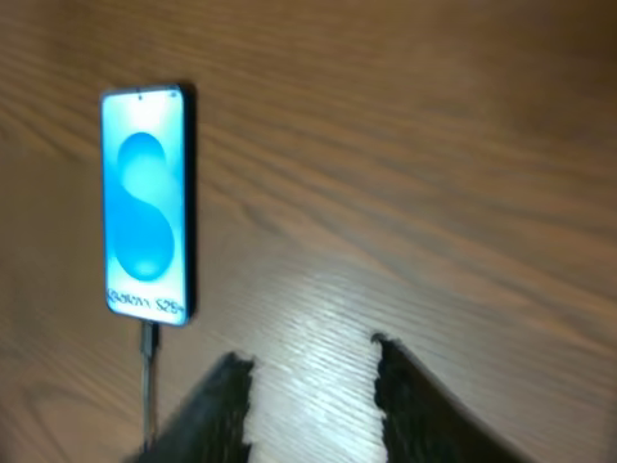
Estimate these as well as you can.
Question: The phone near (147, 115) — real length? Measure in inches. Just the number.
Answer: 6.2

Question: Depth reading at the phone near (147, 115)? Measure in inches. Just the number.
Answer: 10.8

